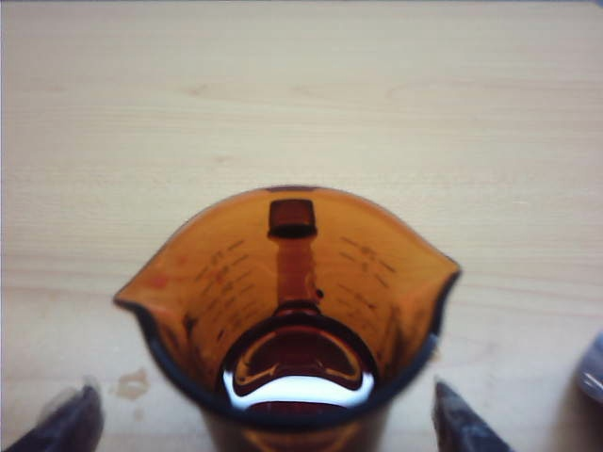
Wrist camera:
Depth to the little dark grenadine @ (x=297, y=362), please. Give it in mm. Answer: 134 mm
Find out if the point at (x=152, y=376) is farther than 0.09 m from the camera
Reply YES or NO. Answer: YES
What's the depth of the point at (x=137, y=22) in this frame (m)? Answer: 0.389 m
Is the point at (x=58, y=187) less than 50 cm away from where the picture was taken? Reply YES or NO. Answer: YES
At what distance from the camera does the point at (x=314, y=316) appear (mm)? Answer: 140 mm
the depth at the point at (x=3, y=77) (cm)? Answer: 30.5 cm
